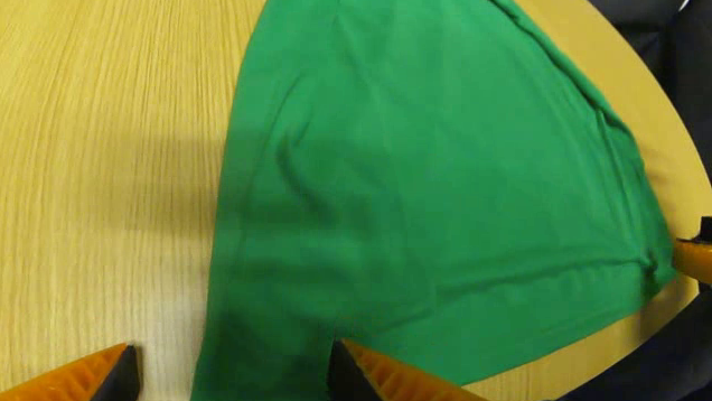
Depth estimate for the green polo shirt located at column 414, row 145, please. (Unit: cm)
19.9 centimetres
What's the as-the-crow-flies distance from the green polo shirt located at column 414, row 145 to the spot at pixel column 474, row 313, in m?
0.108 metres
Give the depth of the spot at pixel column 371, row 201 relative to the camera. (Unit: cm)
17.5 centimetres
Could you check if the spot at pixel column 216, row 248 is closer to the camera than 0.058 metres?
no
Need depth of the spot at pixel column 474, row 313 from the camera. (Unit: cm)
17.8 centimetres
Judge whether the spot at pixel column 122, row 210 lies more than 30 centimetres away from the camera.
no
